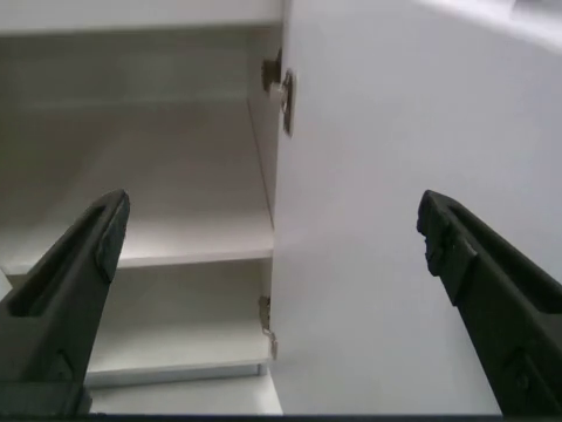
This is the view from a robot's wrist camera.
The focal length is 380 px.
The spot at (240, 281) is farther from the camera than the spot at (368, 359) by 51.9 cm.
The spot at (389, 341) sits 22.8 cm from the camera.
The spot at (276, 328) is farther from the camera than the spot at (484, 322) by 46.9 cm.
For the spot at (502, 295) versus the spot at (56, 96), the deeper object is the spot at (56, 96).
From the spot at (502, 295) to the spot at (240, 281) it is 71.5 cm.
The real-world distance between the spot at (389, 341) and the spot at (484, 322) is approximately 14.3 cm.
